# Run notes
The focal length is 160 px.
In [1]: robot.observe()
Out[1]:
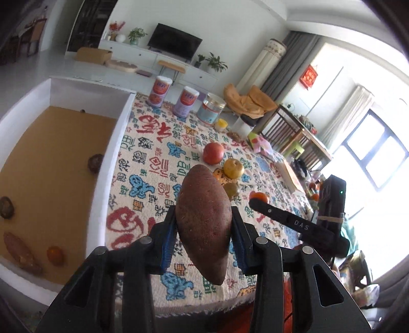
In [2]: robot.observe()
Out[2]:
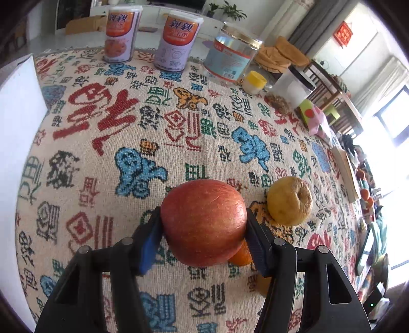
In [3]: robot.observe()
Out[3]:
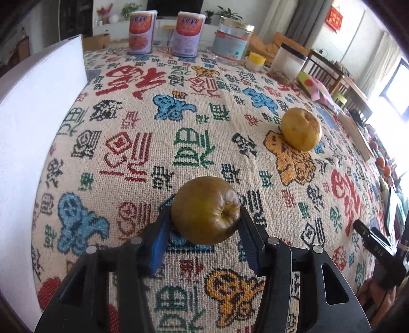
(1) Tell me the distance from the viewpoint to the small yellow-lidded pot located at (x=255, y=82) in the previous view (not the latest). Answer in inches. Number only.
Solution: 11.9
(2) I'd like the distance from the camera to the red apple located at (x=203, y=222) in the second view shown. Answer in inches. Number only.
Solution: 3.3
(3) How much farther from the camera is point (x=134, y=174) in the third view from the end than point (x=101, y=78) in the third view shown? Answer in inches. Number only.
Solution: 4.9
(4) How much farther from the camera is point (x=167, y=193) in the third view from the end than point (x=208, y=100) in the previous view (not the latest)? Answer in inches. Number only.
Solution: 3.9
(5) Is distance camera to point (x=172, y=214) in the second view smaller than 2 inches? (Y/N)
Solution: N
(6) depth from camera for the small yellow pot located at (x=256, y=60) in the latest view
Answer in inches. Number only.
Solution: 13.1
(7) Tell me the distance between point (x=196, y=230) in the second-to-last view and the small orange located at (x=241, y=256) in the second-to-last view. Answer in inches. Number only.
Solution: 3.4
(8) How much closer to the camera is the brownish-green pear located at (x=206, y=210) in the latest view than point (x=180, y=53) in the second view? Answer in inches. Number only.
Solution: 5.3
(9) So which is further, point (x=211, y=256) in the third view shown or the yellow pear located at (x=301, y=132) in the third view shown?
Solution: yellow pear located at (x=301, y=132) in the third view shown
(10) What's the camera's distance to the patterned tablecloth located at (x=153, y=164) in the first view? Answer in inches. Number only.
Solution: 15.3
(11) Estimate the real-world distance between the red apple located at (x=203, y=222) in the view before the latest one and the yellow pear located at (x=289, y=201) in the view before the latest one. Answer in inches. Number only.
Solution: 5.0
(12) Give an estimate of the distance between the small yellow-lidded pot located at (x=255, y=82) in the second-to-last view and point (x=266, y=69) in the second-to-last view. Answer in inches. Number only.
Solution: 67.0
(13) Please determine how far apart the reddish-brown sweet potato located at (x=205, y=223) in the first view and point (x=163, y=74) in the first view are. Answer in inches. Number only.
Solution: 115.7
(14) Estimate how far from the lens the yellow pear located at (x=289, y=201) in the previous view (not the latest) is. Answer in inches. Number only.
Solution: 6.4
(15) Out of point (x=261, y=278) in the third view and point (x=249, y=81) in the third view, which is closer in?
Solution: point (x=261, y=278) in the third view
